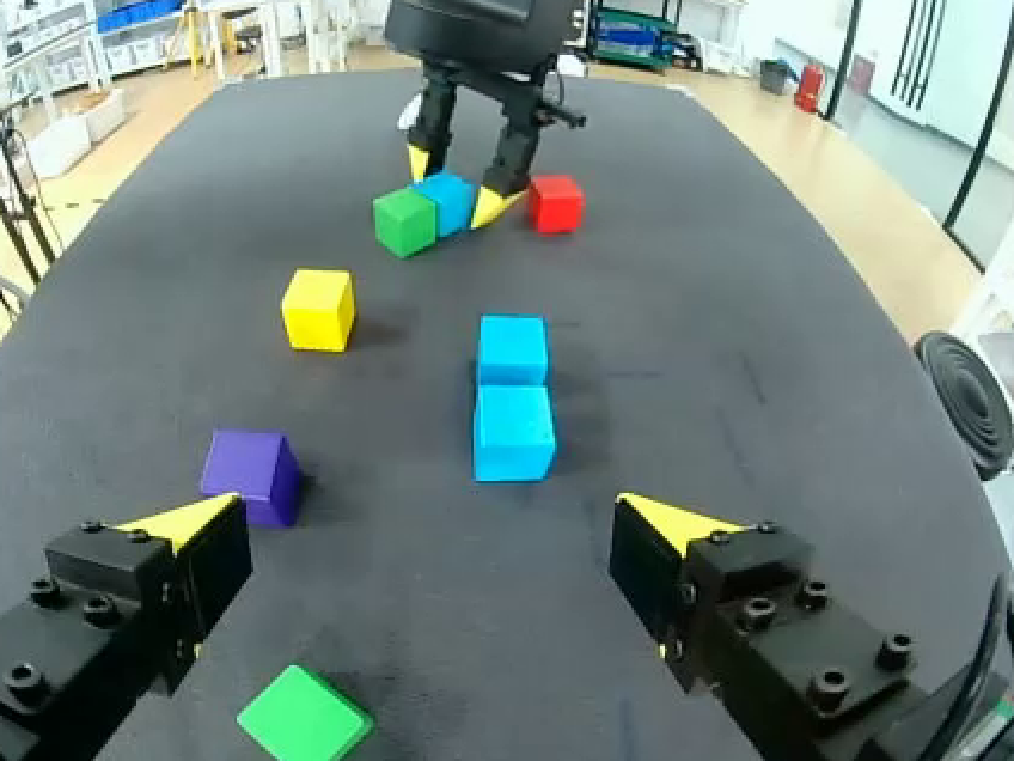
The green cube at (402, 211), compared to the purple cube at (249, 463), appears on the right side in the image.
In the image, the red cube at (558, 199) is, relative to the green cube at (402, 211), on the right.
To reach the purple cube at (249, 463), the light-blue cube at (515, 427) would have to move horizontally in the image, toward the left.
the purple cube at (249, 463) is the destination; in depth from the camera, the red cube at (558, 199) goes closer
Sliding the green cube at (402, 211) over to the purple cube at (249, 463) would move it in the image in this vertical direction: down.
